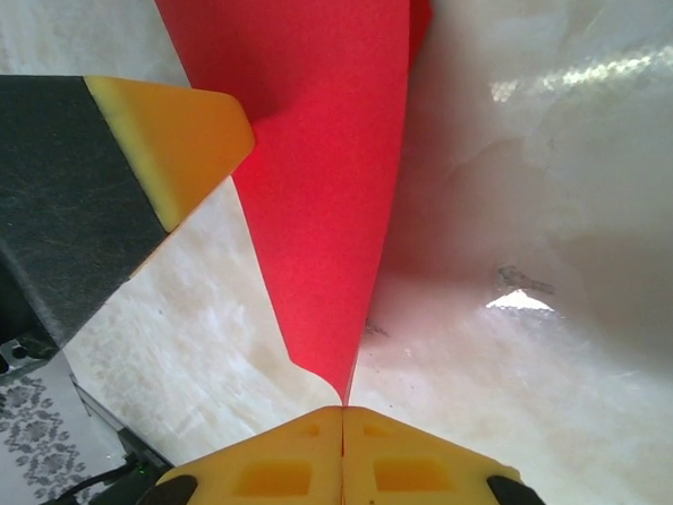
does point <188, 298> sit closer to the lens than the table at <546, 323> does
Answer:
No
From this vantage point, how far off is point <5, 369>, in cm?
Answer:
About 10.3 centimeters
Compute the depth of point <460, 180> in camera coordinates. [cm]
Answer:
About 10.1 centimeters
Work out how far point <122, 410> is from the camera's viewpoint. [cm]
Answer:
About 46.4 centimeters
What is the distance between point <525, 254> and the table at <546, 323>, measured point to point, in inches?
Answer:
About 0.7 inches
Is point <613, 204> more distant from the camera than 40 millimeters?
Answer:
Yes
